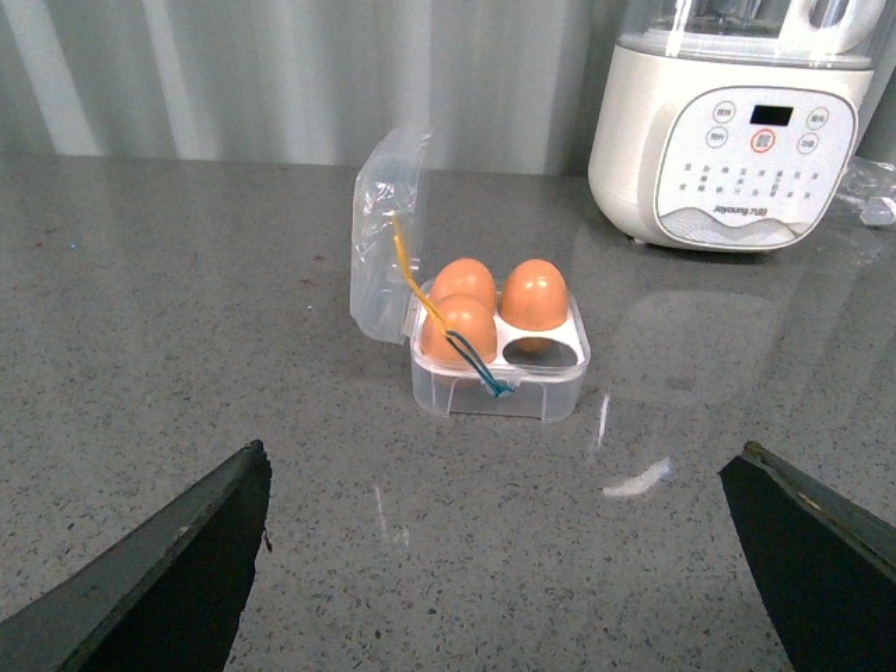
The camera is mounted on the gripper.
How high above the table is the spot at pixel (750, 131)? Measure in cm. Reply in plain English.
It's 11.8 cm up.
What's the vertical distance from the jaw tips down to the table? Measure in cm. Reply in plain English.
The drop is 13.0 cm.
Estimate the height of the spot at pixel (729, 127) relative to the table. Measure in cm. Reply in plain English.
It's 11.9 cm up.
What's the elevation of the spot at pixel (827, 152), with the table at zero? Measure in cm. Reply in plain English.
Its height is 10.5 cm.
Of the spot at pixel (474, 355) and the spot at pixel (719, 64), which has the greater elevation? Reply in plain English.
The spot at pixel (719, 64) is higher.
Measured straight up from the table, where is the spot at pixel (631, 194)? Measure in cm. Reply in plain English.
It's 5.3 cm up.
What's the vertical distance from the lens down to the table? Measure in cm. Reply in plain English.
It's 20.3 cm up.
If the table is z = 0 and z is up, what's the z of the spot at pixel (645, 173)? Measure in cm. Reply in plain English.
It's 7.6 cm up.
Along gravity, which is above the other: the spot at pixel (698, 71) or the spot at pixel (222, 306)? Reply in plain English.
It's the spot at pixel (698, 71).
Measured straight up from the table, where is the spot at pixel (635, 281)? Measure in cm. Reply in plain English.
Its height is 0.0 cm.
